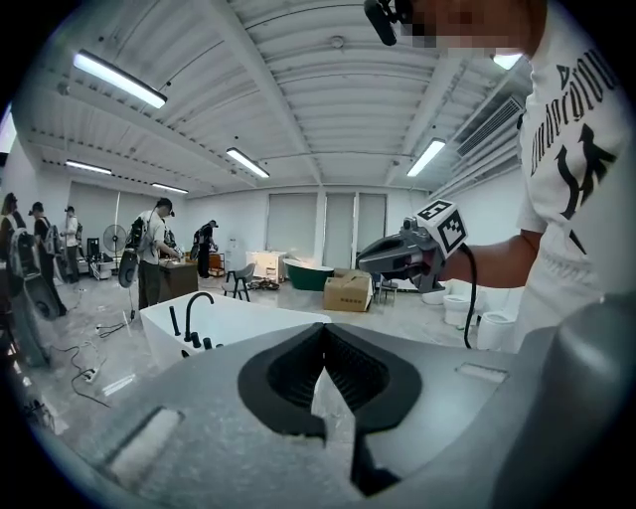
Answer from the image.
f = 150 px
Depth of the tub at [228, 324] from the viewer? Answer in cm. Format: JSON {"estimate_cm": 91.8}
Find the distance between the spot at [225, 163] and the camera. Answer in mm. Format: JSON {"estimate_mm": 2769}
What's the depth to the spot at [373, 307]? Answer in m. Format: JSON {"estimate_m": 2.671}
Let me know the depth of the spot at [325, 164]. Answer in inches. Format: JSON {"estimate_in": 122.3}
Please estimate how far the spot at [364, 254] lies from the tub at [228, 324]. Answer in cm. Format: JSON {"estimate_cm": 110.9}
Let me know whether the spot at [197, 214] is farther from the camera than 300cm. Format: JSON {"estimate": true}
